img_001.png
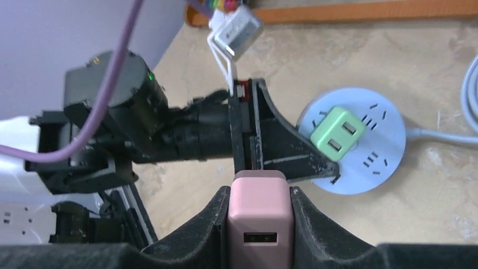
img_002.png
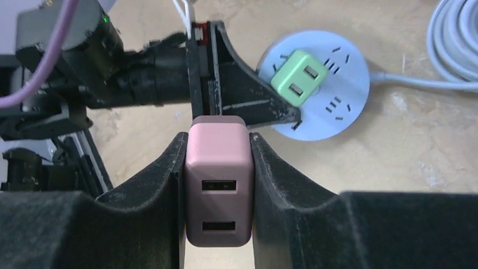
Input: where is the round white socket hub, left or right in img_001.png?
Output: right
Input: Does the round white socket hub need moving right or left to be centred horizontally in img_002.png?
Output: left
